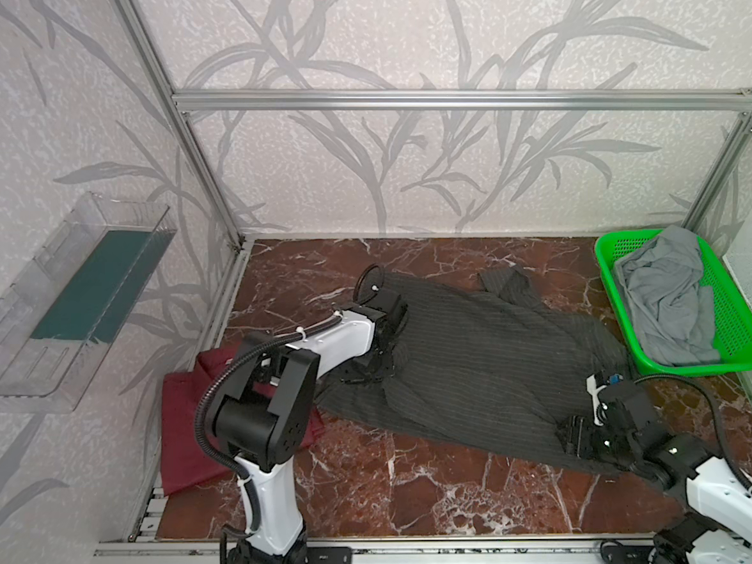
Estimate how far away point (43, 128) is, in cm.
68.3
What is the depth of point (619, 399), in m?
0.671
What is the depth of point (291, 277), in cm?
117.2
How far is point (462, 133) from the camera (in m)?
1.062
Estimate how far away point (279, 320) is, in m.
1.084
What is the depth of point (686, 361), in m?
0.981
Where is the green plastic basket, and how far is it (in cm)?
(742, 343), 97.1 cm
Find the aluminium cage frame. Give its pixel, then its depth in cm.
(183, 103), 96.4 cm
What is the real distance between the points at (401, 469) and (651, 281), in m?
0.709
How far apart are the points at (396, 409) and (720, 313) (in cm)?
73.7
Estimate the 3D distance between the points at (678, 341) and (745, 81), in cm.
55.0
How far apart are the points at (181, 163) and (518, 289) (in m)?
0.817
